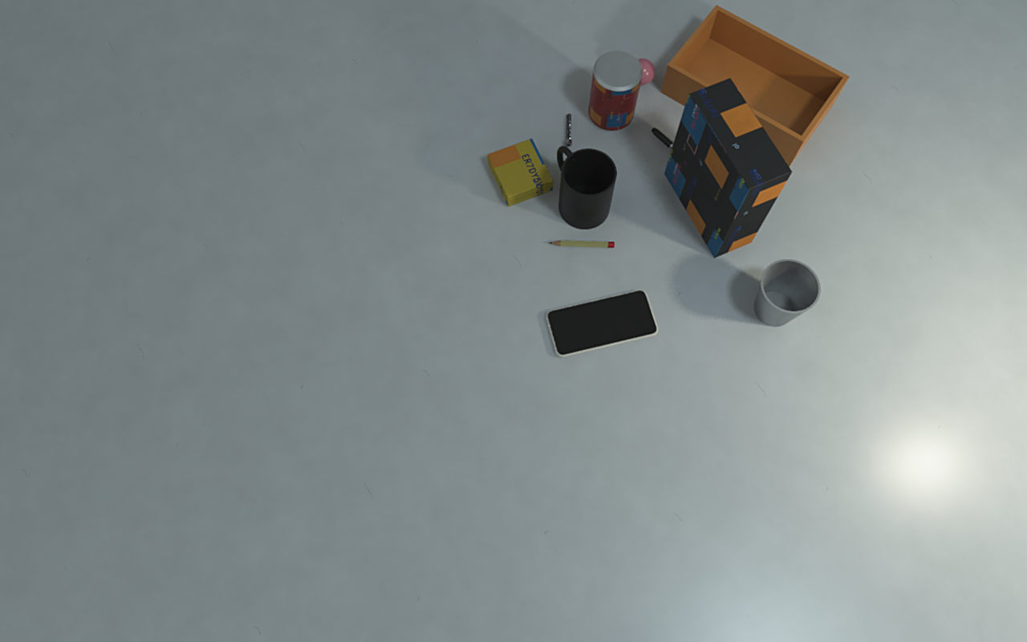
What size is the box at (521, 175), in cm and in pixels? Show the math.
Real size: about 9.0 cm
Edge pixels: (508, 147), (532, 197)
Size in pixels = sqrt((532 - 508)^2 + (197 - 147)^2) = 55 px
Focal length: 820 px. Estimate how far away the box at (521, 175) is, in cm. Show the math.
Distance from the camera = focal length * real size / size in pixels = 820 * 9.0 / 55 = 134.2 cm
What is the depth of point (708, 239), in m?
1.218
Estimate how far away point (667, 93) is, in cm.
132.6
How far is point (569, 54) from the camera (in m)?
1.364
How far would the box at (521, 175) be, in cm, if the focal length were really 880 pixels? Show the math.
Distance from the camera = focal length * real size / size in pixels = 880 * 9.0 / 55 = 144.0 cm
